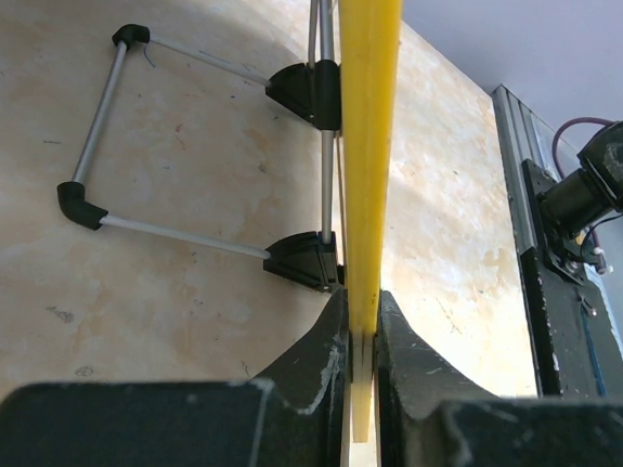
Please determine how far apart the spot at [520, 390] and the spot at [615, 322] are. Report lengths in mm. Answer: 252 millimeters
How do the spot at [615, 322] and the spot at [192, 370] compare, which is closer to the camera? Answer: the spot at [192, 370]
distance from camera to the spot at [520, 390], in mm? Answer: 333 millimeters
I'd like the distance from the camera to the spot at [406, 300]. Report lengths in mm. Answer: 320 millimeters
